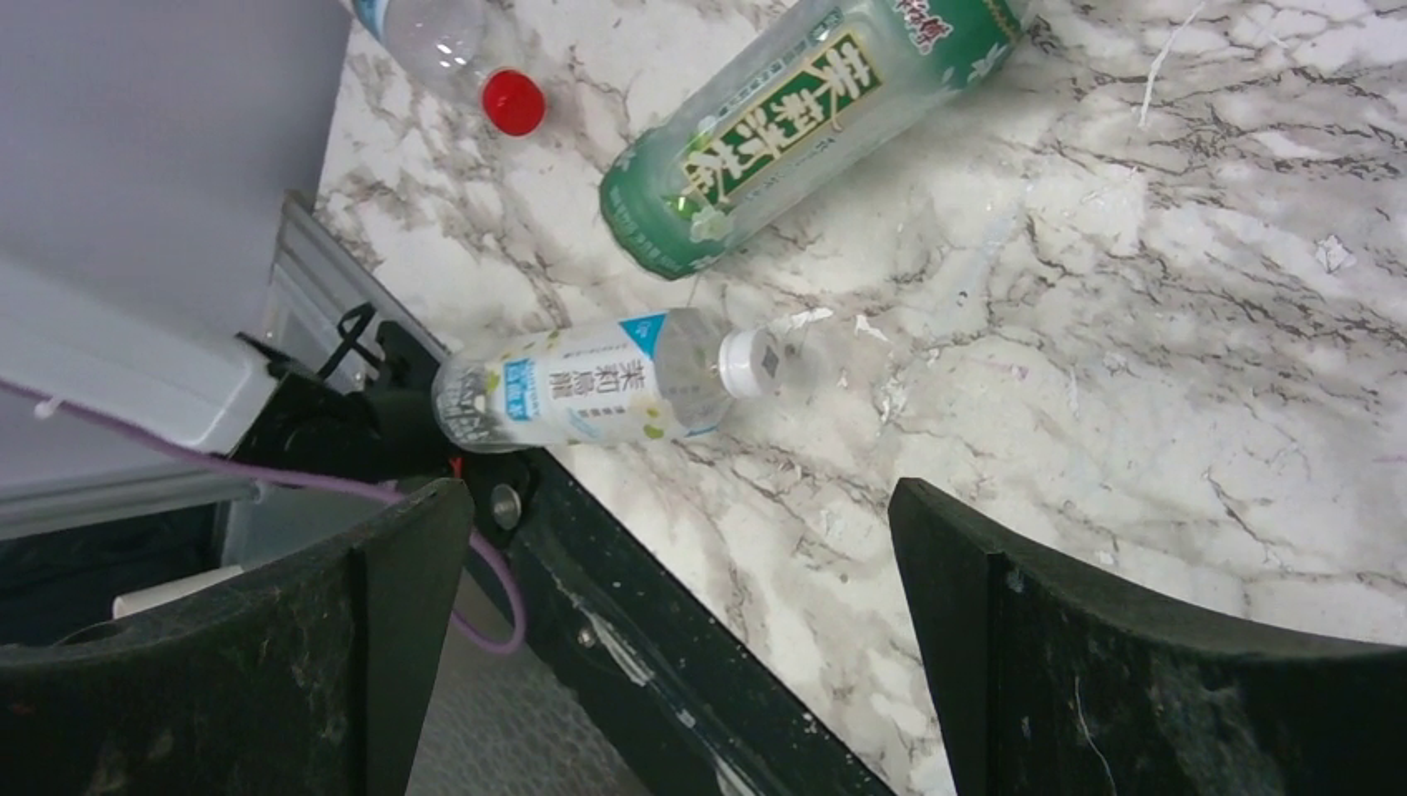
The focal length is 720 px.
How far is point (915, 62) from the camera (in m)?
0.241
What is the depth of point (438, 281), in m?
0.509
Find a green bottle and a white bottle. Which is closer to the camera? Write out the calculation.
Green bottle: at (856, 62), depth ≈ 24.8 cm
White bottle: at (637, 380), depth ≈ 32.0 cm
Compare the depths: 24.8 < 32.0
Closer: green bottle
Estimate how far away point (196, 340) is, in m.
0.355
